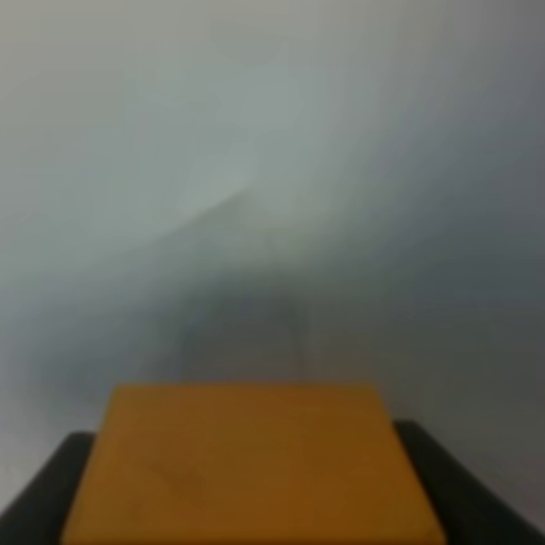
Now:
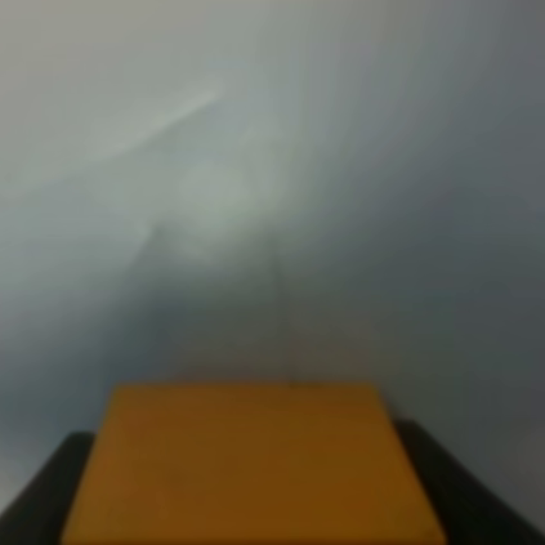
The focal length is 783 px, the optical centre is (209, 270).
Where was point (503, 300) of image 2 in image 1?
[491, 363]
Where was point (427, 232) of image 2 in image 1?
[422, 303]
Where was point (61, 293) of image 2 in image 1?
[106, 355]
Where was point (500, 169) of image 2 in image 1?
[483, 250]
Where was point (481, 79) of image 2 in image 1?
[463, 174]
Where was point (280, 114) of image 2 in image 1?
[292, 203]
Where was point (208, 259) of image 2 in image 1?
[232, 326]
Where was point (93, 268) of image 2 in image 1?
[134, 334]
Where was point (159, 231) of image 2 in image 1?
[190, 302]
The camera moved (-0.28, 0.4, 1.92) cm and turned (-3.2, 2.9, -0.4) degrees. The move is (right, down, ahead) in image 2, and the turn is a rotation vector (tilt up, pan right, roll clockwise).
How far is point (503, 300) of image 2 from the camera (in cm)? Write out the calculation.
Match in image 1: (491, 363)
Lens distortion: small
Corrected for the turn = (491, 363) rotated by (3.2, -2.9, 0.4) degrees = (445, 320)
Shift in x = 445 − 503 = -58 px
Pixels from centre = 445 − 209 = 236 px
Depth = (focal length × move right − pixels from centre × move ahead) / shift = (783 × (-0.28) − 236 × 1.92) / (-58) = (-219.24 − 453.12) / (-58) = -672.36 / (-58) = 11.6 cm
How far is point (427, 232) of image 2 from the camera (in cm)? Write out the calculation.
Match in image 1: (422, 303)
Lens distortion: small
Corrected for the turn = (422, 303) rotated by (3.2, -2.9, 0.4) degrees = (380, 260)
Shift in x = 380 − 427 = -47 px
Pixels from centre = 380 − 209 = 171 px
Depth = (focal length × move right − pixels from centre × move ahead) / shift = (783 × (-0.28) − 171 × 1.92) / (-47) = (-219.24 − 328.32) / (-47) = -547.56 / (-47) = 11.7 cm
